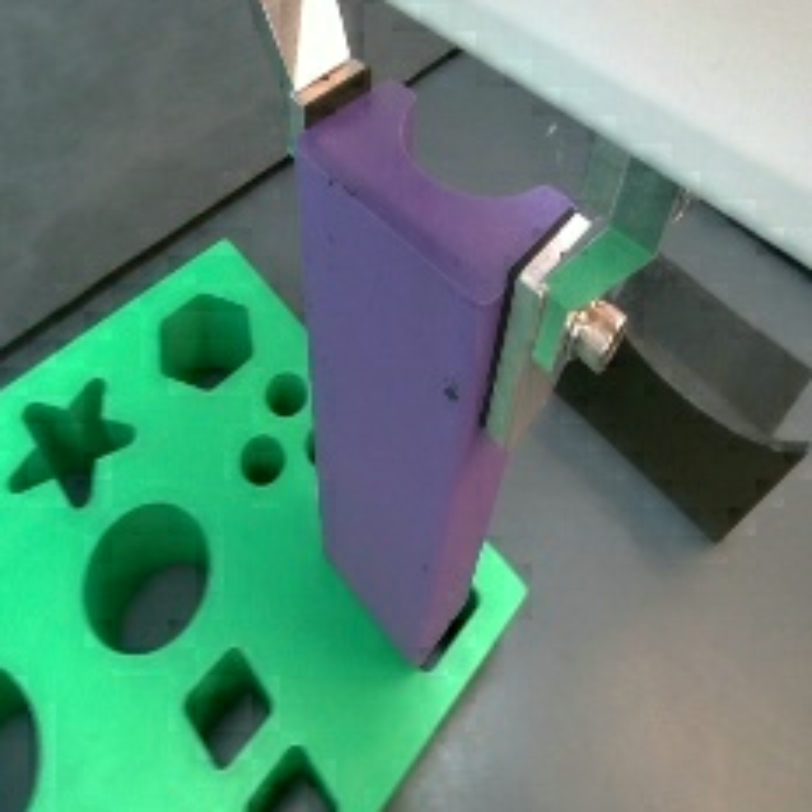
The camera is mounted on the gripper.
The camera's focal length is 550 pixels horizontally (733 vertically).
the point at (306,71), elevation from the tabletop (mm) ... 203
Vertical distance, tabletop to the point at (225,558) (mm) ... 49
